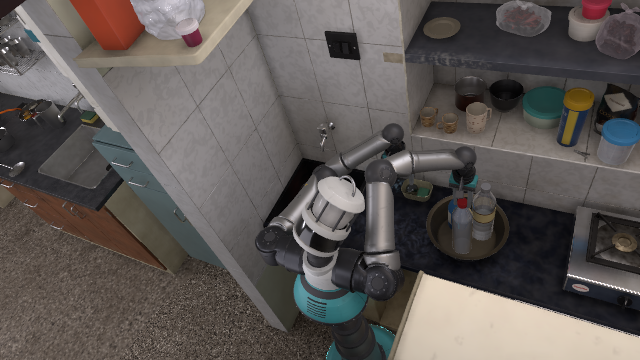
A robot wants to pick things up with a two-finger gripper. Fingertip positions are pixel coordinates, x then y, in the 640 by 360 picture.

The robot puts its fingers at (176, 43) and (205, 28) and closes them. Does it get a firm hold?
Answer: Yes

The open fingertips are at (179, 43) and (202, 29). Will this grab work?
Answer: Yes

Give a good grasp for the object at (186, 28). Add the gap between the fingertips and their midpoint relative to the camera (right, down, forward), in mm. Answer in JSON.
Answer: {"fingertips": [[176, 42], [206, 30]], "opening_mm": 70, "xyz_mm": [-281, -315, 993]}

